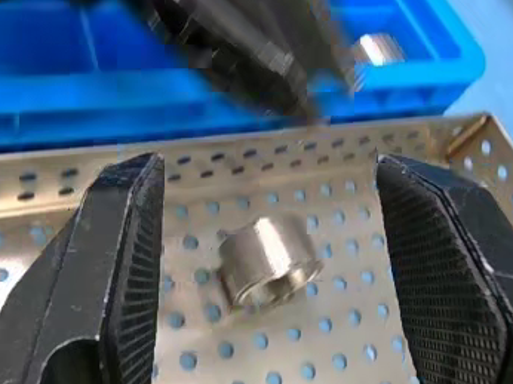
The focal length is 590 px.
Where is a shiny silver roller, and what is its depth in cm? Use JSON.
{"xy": [269, 257], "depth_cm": 21.3}
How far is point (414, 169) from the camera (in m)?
0.085
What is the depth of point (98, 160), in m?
0.209
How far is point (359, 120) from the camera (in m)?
0.264
